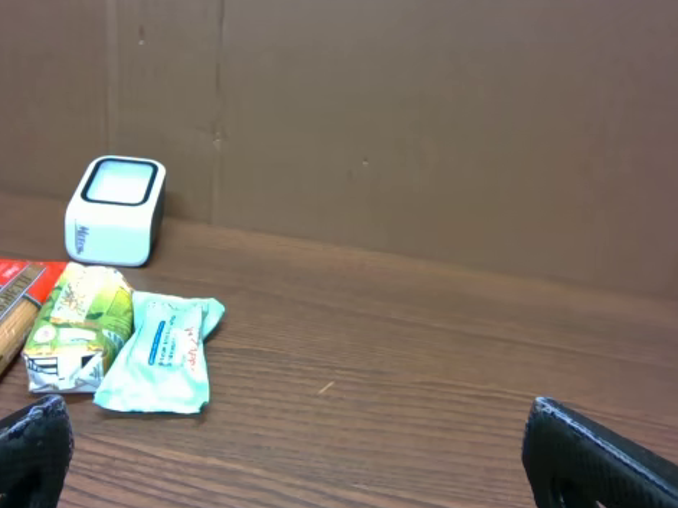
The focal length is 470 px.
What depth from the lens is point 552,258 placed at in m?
0.647

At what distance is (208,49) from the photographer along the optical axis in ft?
1.794

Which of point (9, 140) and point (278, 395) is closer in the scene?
point (278, 395)

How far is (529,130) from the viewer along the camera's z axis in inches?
22.76

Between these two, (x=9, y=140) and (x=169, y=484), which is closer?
(x=169, y=484)

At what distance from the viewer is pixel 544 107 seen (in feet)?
1.859

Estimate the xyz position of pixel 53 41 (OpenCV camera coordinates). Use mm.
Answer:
(-355, -266, 546)

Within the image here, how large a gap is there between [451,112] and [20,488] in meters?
0.569

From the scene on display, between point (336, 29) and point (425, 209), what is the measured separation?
0.246m

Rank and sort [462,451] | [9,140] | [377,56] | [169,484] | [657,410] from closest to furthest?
[169,484] < [462,451] < [657,410] < [377,56] < [9,140]

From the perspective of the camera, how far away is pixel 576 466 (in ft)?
0.268

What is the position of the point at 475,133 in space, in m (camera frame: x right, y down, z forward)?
(0.164, -0.146, 0.580)

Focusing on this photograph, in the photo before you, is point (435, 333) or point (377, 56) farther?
point (377, 56)

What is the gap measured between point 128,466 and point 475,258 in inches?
19.76

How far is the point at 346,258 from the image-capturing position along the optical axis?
0.606 metres

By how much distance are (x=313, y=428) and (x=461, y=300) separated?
0.279 m

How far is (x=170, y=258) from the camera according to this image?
526 mm

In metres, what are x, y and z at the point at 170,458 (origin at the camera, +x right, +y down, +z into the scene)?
(-0.108, 0.131, 0.290)

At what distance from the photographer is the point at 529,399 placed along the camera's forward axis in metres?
0.413

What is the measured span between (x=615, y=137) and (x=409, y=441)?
453 mm

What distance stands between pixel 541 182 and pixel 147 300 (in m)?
0.485

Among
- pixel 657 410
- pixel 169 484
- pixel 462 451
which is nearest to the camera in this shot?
pixel 169 484

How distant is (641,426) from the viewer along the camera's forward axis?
40.7cm
